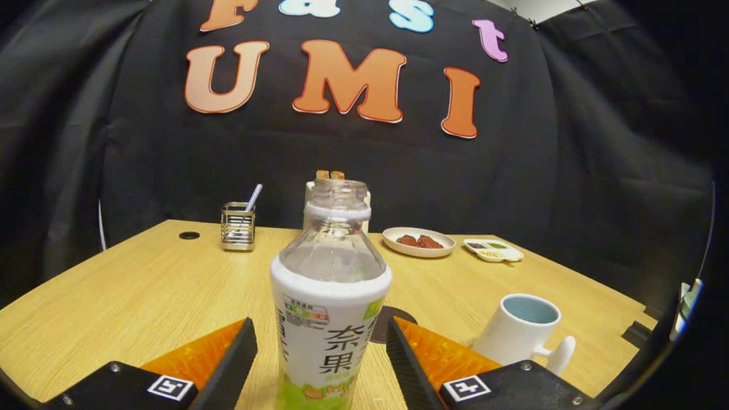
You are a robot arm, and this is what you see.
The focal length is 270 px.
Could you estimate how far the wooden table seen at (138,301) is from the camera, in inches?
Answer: 9.4
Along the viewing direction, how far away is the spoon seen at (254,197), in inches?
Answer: 22.7
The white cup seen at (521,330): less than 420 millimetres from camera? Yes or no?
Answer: Yes.
